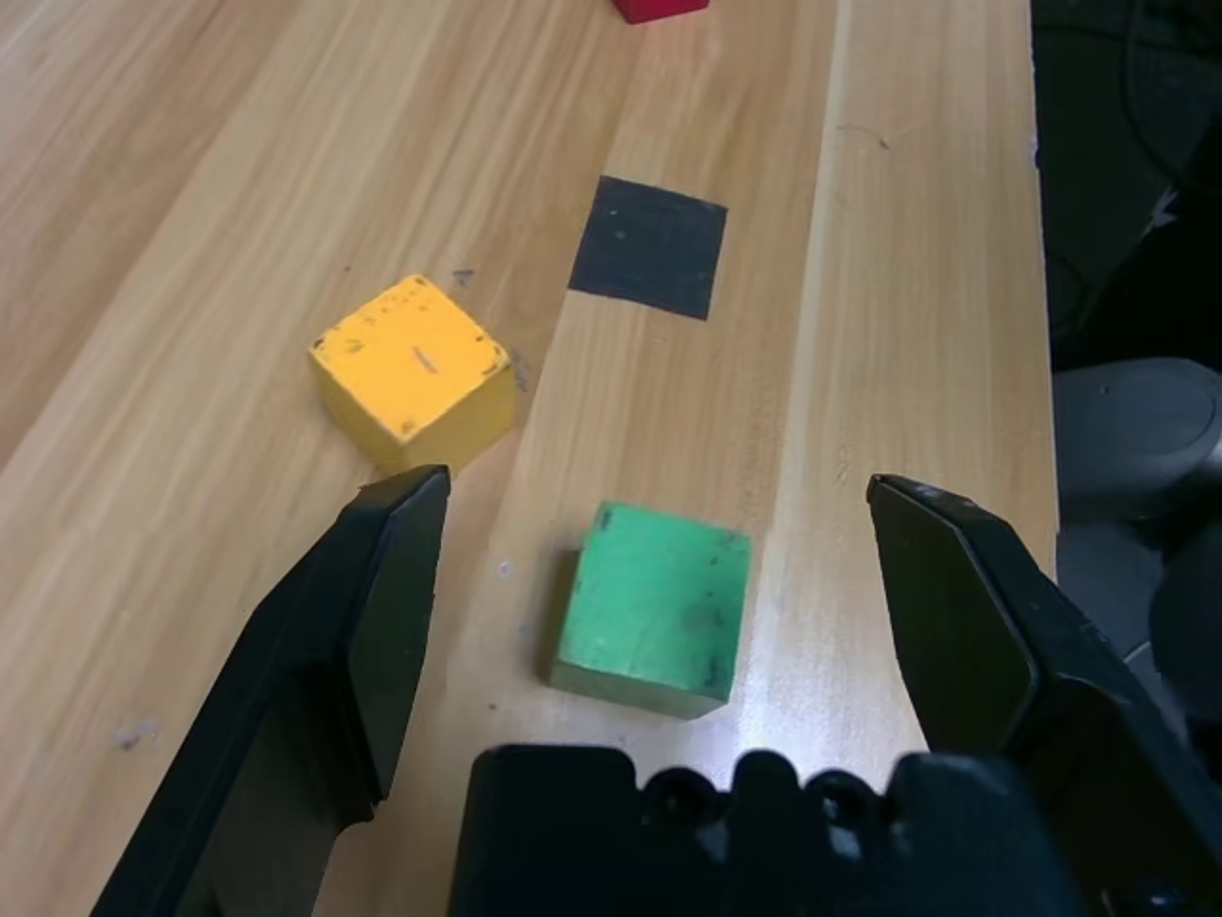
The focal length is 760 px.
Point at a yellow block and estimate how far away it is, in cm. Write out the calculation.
Position in the image: (411, 371)
Endpoints: (358, 309), (477, 455)
Apparent size = sqrt((477 - 358)^2 + (455 - 309)^2) = 188 px
Real size: about 5.2 cm
Distance from the camera = focal length * real size / apparent size = 760 * 5.2 / 188 = 21.0 cm
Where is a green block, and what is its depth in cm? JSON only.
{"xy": [653, 604], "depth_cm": 17.1}
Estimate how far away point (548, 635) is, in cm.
20.4
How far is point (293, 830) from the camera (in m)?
0.075
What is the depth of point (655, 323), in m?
0.252
